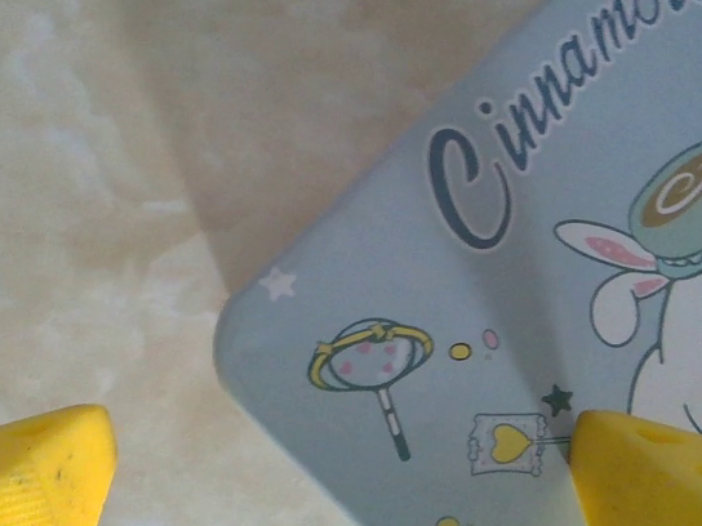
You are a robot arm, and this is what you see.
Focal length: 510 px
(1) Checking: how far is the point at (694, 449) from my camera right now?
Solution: 7.5 centimeters.
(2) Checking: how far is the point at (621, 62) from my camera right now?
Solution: 10.1 centimeters.
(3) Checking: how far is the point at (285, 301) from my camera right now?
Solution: 8.7 centimeters.
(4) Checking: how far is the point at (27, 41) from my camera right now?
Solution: 15.2 centimeters.
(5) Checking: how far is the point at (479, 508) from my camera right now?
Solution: 9.1 centimeters.
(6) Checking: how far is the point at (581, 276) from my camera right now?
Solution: 9.7 centimeters.
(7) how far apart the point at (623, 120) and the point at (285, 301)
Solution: 7.5 centimeters.
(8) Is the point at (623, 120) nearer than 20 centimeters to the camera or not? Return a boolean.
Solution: True
